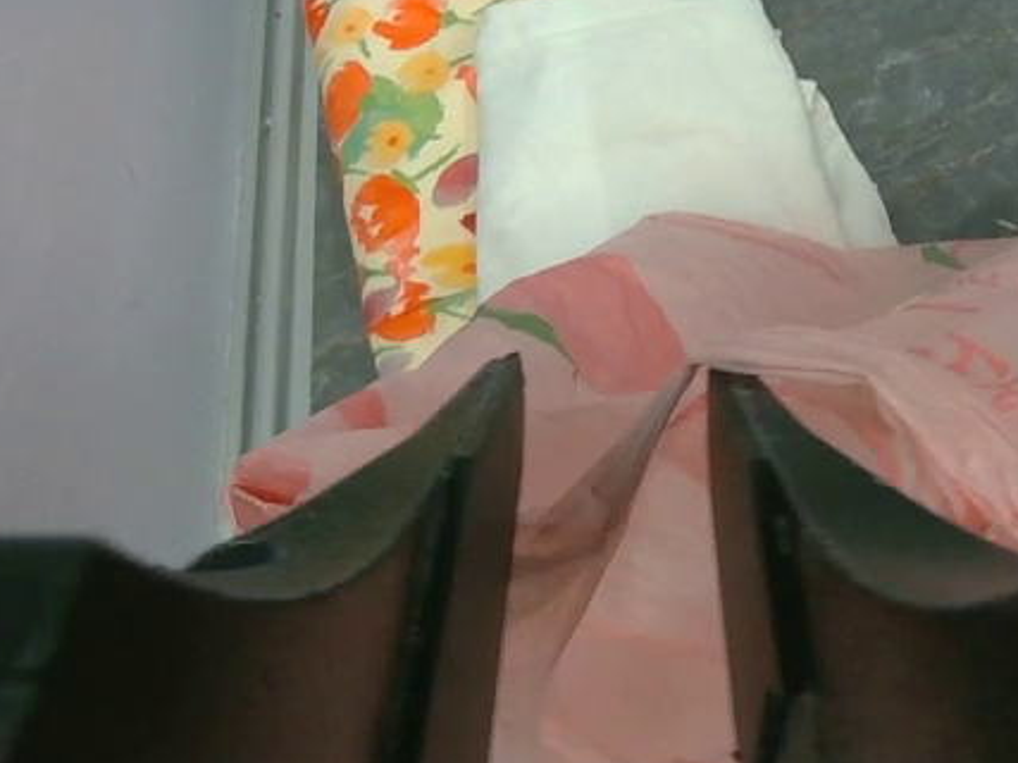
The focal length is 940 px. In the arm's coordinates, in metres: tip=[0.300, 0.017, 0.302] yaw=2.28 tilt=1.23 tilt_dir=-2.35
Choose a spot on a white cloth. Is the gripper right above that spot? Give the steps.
White cloth: at (647, 118)
Going straight down, the gripper lands at: (764, 516)
Error right in the picture ≈ -0.039 m
Error up in the picture ≈ 0.171 m
Picture right, in the arm's axes = (cos(yaw), sin(yaw)) = (cos(2.28), sin(2.28)) = (-0.651, 0.759)
Picture up, in the arm's axes = (-sin(yaw), cos(yaw)) = (-0.759, -0.651)
Move = error right × picture right + error up × picture up = -0.039 × (-0.651, 0.759) + 0.171 × (-0.759, -0.651) = (-0.104, -0.141) m
New position = tip + move = (0.300, 0.017) + (-0.104, -0.141) = (0.196, -0.124) m
Length of the move = √((-0.104)² + (-0.141)²) = 0.175 m
Lined up (within 0.02 m)? 0.175 ≥ 0.02, so no
